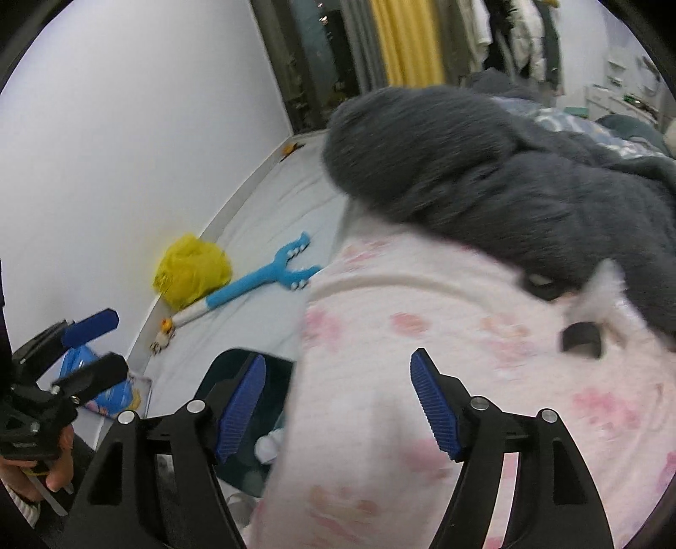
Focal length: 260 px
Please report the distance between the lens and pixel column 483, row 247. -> 22.3 centimetres.
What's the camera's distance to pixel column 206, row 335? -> 82.8 centimetres.
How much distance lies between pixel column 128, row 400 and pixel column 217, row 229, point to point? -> 93.9 centimetres.
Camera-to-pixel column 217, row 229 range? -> 123.6 centimetres.
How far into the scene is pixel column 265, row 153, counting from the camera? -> 166.1 centimetres.
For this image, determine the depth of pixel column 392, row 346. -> 18.6 centimetres.
